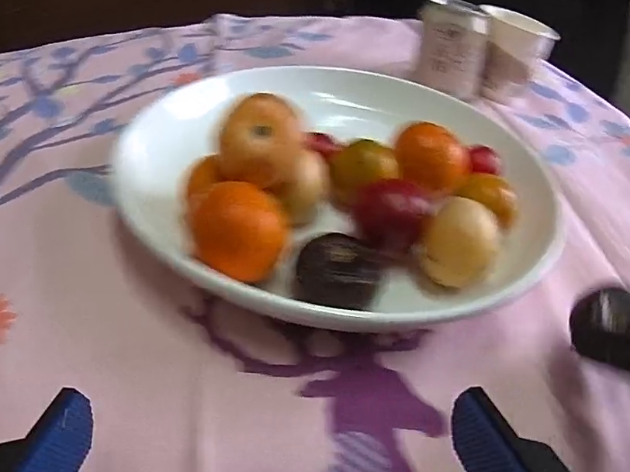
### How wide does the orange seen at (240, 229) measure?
39 millimeters

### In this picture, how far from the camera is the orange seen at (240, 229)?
188 millimeters

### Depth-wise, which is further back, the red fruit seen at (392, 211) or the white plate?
the white plate

